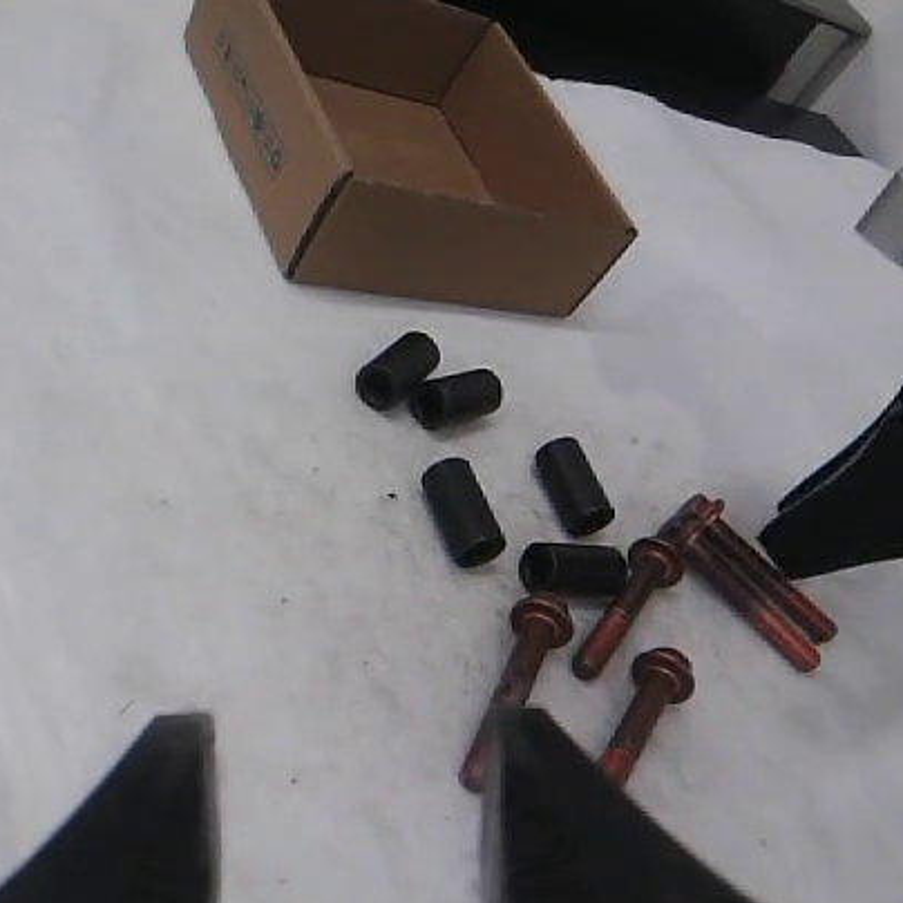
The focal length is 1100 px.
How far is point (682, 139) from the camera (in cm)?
69.3
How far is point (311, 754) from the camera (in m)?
0.285
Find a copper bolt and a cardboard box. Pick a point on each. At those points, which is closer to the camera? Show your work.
Copper bolt: pixel (662, 671), depth ≈ 34.9 cm
Cardboard box: pixel (410, 166), depth ≈ 50.2 cm
Comparison: 34.9 < 50.2
Answer: copper bolt
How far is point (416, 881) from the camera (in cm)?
27.6
